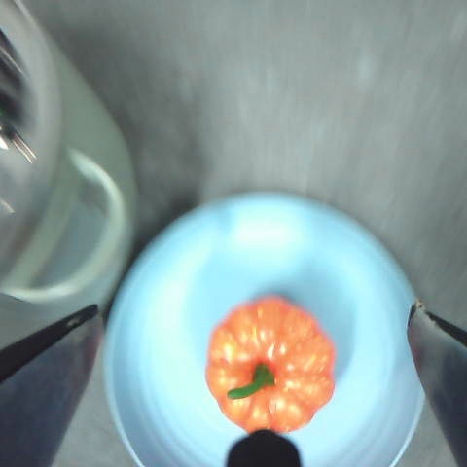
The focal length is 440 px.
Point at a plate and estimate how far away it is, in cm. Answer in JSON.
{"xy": [172, 293], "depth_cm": 30.8}
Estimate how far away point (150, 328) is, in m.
0.30
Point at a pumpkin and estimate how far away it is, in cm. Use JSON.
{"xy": [270, 363], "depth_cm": 24.2}
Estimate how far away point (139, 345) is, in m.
0.30
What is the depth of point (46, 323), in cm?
23.6
